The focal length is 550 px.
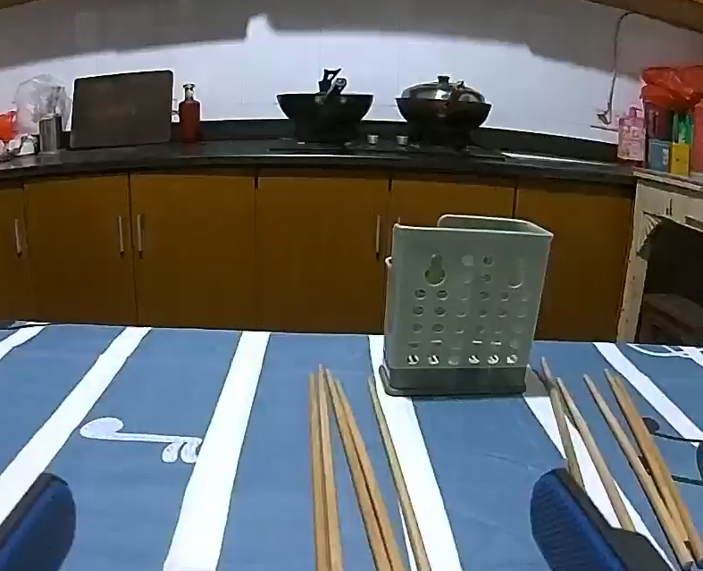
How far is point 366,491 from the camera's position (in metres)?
0.32

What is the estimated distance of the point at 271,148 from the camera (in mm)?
1618

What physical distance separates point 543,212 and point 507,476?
1.37 meters

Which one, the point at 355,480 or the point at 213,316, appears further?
the point at 213,316

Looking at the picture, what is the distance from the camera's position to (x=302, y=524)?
0.29 m

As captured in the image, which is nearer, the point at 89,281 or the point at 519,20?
the point at 89,281

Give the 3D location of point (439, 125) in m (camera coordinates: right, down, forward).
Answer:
(0.289, -0.522, 1.725)

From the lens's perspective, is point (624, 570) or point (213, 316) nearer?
point (624, 570)

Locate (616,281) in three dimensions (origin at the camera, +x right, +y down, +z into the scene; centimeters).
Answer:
(86.7, -2.7, 164.5)

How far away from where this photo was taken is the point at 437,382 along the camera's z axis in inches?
18.11

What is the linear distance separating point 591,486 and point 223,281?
54.80 inches

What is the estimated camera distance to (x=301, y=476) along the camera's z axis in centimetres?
34.1

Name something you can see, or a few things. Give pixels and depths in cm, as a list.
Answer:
- green perforated utensil holder (464, 303): 43.8 cm
- dark kitchen counter (129, 160): 149.3 cm

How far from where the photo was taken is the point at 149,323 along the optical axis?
163.3 cm

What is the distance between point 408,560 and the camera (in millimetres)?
269

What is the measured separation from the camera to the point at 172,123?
1.98 metres

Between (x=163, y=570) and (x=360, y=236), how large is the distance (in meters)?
1.38

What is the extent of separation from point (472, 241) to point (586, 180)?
1327 millimetres
